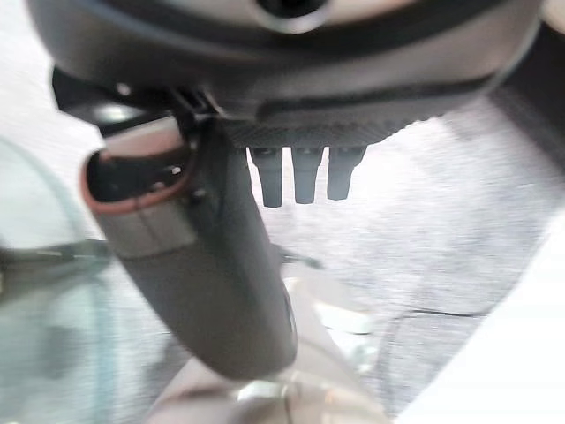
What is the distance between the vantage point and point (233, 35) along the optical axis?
0.142ft

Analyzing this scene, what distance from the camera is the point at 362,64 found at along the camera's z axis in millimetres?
47

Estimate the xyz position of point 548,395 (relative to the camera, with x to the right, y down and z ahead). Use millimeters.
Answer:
(543, 356, 534)

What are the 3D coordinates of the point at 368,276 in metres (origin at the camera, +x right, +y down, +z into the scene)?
(0.179, 0.115, 0.561)

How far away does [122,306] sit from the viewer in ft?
1.813

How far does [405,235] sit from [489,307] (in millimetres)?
222

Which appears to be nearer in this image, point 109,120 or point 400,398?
point 109,120

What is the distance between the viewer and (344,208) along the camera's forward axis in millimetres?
580

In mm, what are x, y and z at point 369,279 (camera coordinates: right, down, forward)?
(181, 122, 560)

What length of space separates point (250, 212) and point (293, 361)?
0.375ft

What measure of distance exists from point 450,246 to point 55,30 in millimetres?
665

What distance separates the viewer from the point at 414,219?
57.8cm

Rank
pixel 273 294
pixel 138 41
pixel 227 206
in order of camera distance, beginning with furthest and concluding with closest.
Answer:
pixel 273 294 > pixel 227 206 > pixel 138 41

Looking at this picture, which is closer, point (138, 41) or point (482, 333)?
point (138, 41)

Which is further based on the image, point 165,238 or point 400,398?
point 400,398

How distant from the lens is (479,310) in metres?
0.553

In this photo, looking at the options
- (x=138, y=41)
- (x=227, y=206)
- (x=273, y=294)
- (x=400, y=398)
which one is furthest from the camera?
(x=400, y=398)

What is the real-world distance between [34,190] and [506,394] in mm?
1083

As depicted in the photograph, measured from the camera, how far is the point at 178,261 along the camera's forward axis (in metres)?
0.065

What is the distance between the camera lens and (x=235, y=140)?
0.070 meters

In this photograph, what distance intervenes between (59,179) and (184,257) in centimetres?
71.3

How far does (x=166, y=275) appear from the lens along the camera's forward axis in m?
0.067

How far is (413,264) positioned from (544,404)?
38.3 cm
